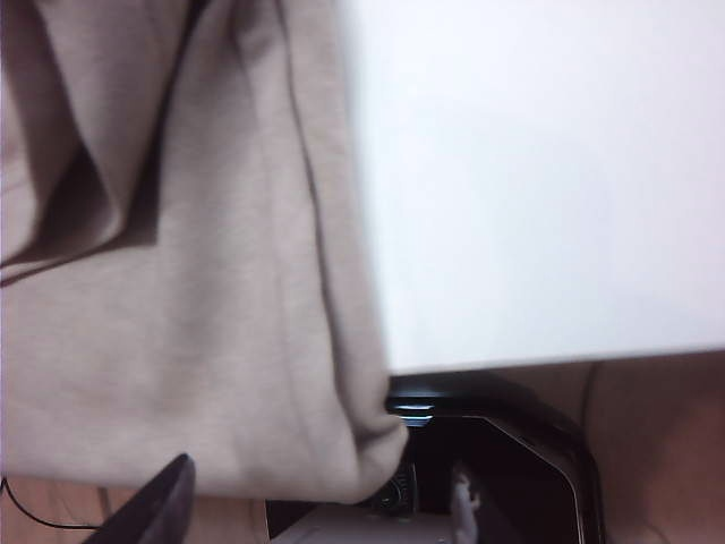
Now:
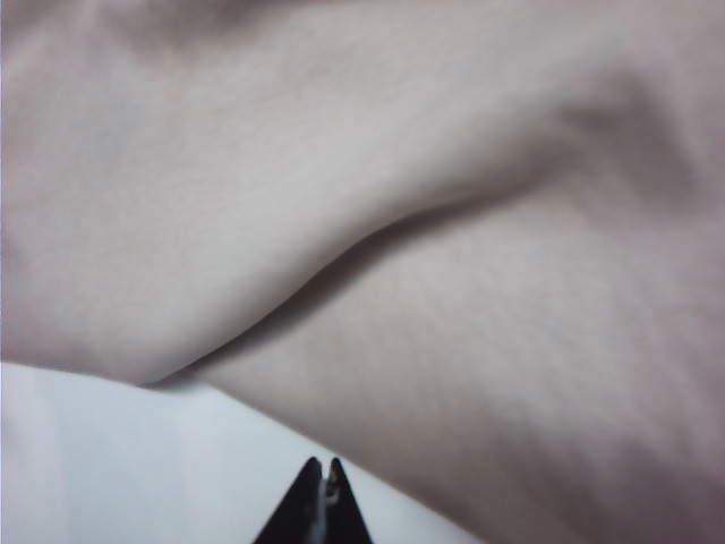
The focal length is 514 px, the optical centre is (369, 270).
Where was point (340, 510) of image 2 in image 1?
on the gripper
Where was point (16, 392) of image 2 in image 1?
out of view
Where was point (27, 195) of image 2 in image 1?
out of view
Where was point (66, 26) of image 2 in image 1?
out of view
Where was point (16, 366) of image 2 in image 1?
out of view
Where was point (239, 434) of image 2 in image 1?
out of view
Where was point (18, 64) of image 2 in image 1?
out of view
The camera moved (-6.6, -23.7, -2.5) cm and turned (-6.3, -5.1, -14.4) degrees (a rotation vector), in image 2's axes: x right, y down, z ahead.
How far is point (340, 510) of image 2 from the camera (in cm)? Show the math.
Match in image 1: it moves with the camera, so can't triangulate
Depth by eye ≈ 8.2 cm
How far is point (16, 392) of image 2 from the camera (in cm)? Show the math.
Match in image 1: out of view, so can't triangulate
Depth by eye ≈ 27.8 cm
